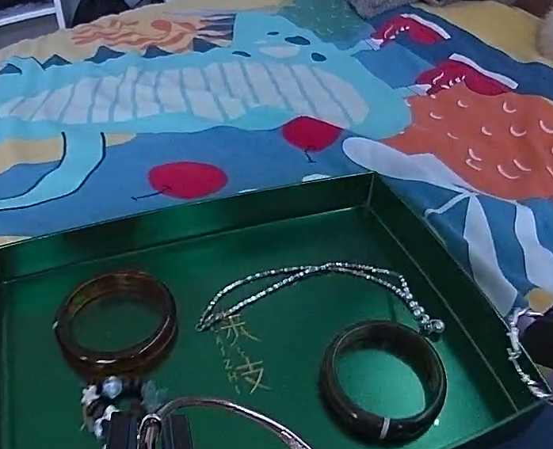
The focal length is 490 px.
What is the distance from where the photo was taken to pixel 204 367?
267 millimetres

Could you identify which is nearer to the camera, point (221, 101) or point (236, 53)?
point (221, 101)

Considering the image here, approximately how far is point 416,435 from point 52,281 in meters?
0.255

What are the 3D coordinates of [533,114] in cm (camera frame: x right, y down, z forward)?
(28.7, -12.6, 47.4)

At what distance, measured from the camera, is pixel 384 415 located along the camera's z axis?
0.248 metres

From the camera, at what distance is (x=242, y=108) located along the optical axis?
50.8 cm

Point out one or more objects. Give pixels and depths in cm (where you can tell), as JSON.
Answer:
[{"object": "silver necklace", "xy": [307, 270]}, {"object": "amber bangle", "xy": [118, 322]}, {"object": "dark bangle", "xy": [383, 390]}, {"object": "green tray", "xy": [177, 227], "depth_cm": 34.3}]

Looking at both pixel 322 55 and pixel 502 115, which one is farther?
pixel 322 55

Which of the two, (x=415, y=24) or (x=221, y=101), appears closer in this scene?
(x=221, y=101)

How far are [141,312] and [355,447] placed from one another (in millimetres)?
154

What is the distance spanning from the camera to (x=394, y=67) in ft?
2.125

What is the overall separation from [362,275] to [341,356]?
0.236 ft

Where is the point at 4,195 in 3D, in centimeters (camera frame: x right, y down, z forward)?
(-24.4, -3.3, 39.6)

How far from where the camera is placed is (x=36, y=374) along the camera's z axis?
250 millimetres

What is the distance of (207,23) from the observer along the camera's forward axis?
0.876m

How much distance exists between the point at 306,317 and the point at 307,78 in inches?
15.99

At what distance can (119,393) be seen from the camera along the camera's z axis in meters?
0.238

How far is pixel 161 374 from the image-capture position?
26.0cm
